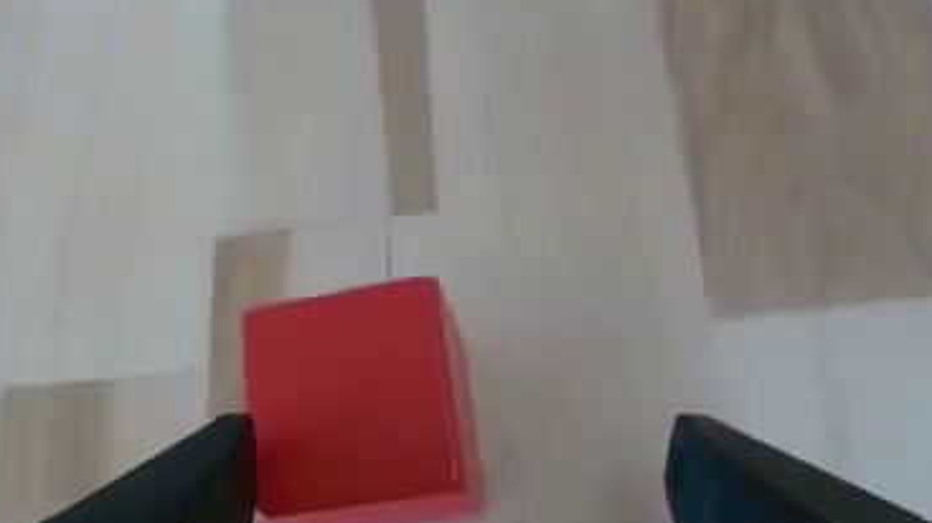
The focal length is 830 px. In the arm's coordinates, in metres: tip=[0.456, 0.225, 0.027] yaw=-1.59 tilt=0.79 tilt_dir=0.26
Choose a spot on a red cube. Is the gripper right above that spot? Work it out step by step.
Red cube: at (359, 402)
Going straight down, the gripper lands at: (471, 452)
Offset right in the picture ≈ -0.013 m
Offset up in the picture ≈ 0.007 m
Picture right, in the arm's axes = (cos(yaw), sin(yaw)) = (cos(-1.59), sin(-1.59)) = (-0.019, -1.000)
Picture up, in the arm's axes = (-sin(yaw), cos(yaw)) = (1.000, -0.019)
Move = offset right × picture right + offset up × picture up = -0.013 × (-0.019, -1.000) + 0.007 × (1.000, -0.019) = (0.007, 0.013) m
Target = tip + move = (0.456, 0.225) + (0.007, 0.013) = (0.463, 0.238) m
Distance to move = √(0.007² + 0.013²) = 0.015 m
Lined up (within 0.02 m)? 0.015 < 0.02, so yes
